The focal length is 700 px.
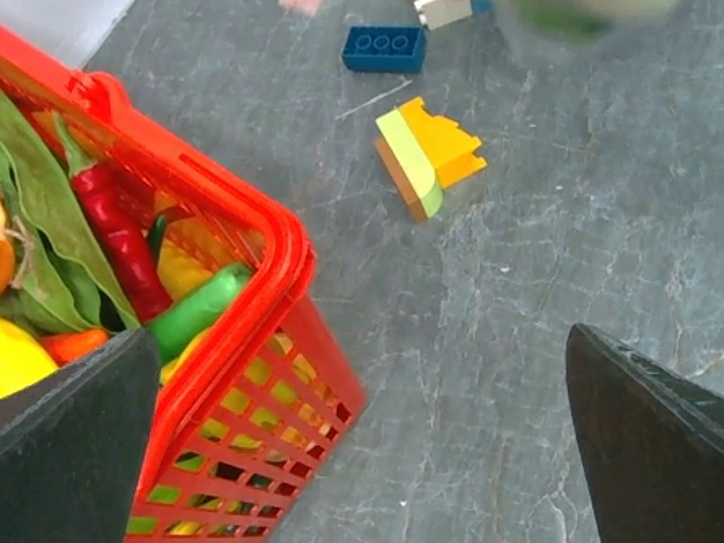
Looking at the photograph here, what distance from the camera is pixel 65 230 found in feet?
1.224

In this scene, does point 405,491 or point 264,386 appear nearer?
point 264,386

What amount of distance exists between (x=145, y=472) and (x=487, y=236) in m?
0.320

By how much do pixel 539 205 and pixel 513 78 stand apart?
11.5 centimetres

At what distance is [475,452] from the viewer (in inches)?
17.52

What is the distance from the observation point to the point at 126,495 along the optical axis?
0.130 metres

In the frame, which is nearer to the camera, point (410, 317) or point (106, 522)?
point (106, 522)

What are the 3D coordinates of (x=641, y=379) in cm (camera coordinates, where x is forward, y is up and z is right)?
(11.1, -1.7, 4.4)

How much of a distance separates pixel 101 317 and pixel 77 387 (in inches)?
10.94

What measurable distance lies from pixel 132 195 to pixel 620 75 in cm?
36.0

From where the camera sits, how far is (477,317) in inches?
18.87

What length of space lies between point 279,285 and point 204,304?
10.1 centimetres

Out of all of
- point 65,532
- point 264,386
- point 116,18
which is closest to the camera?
point 65,532

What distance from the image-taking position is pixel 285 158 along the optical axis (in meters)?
0.579

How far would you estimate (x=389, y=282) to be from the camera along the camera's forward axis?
1.666ft

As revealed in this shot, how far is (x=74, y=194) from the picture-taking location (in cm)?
39.8

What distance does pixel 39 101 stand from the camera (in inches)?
15.57

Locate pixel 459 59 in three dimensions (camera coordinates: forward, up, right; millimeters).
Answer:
(568, 173, 79)

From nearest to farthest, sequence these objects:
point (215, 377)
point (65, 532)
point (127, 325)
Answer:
point (65, 532) < point (215, 377) < point (127, 325)

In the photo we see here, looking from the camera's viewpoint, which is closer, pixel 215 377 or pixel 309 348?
pixel 215 377

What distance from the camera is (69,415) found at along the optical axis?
104 mm

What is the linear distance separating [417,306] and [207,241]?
0.156 meters

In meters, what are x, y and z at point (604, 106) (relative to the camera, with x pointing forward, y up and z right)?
(0.514, 0.122, 0.179)
